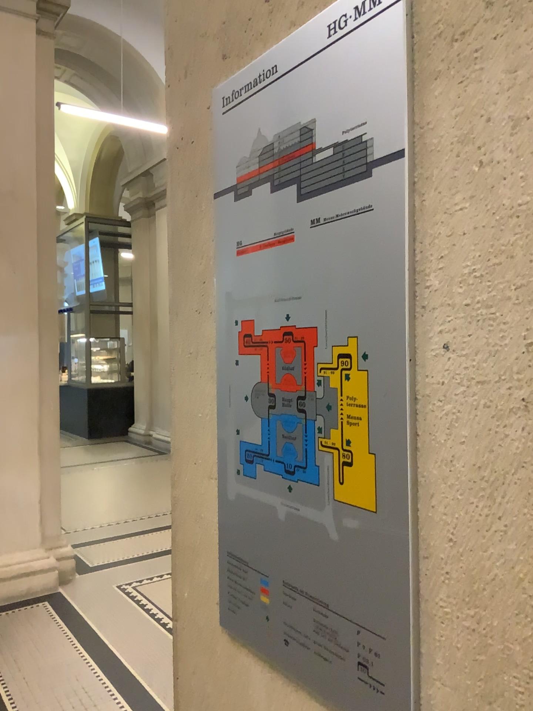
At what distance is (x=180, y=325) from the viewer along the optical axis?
3.70ft

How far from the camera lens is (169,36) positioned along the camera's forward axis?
45.8 inches

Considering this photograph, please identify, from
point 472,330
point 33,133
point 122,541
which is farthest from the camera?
point 122,541

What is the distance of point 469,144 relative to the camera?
600mm

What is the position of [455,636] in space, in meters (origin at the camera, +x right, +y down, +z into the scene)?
(0.20, 0.30, 0.62)

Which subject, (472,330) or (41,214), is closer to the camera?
(472,330)

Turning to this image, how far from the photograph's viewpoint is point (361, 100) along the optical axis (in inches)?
27.9

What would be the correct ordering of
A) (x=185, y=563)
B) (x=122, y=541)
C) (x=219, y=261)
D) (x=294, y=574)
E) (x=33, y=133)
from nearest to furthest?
(x=294, y=574) → (x=219, y=261) → (x=185, y=563) → (x=33, y=133) → (x=122, y=541)

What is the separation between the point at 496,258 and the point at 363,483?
0.31 metres

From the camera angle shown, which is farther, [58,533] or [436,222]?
[58,533]

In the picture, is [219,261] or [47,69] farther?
[47,69]

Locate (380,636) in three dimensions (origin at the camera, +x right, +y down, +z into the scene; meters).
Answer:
(0.13, 0.34, 0.69)

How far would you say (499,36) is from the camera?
1.87 feet

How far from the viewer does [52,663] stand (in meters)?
3.07

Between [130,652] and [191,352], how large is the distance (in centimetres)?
271

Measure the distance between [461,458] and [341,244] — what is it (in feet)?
0.97

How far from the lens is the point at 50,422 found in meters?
4.15

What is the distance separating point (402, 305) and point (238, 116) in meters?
0.46

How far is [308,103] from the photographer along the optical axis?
0.79m

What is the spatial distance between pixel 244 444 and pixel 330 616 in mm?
281

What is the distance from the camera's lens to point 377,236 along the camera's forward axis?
2.26 ft

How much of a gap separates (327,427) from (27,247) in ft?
12.4

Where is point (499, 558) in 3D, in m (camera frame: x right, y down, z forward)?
(0.23, 0.21, 0.58)
